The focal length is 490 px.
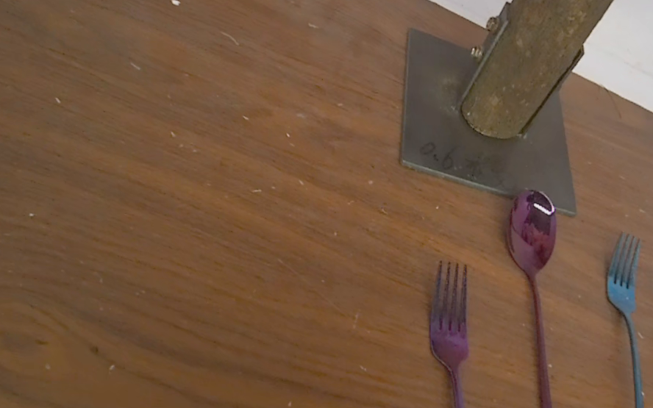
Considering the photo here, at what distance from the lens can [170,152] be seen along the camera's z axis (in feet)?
1.12

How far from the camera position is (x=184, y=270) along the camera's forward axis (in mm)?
294

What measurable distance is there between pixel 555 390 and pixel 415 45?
30.2 cm

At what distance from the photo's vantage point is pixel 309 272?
30.8 cm

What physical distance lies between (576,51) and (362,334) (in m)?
0.23

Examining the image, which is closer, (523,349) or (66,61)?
(523,349)

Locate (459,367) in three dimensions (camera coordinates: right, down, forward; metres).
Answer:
(0.082, 0.095, 0.285)

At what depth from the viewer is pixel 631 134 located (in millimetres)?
491

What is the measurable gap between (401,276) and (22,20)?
0.942ft

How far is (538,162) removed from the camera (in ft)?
1.33

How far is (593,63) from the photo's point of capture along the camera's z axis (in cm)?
50.1

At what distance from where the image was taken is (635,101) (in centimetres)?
51.3

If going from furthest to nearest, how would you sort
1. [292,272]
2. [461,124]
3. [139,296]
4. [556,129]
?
[556,129]
[461,124]
[292,272]
[139,296]

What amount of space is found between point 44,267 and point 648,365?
388 millimetres

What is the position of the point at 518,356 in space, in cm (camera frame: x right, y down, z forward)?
(12.7, 9.5, 30.3)

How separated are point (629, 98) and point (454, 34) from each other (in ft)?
0.70

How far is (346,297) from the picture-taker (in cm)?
30.3

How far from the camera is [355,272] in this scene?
0.31 metres

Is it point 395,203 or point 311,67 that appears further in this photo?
point 311,67

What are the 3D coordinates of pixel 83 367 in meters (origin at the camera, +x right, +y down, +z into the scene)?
(-0.111, 0.074, 0.254)

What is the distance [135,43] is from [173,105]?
0.06 m

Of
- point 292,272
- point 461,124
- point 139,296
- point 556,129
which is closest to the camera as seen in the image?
point 139,296

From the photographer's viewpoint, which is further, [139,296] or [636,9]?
[636,9]
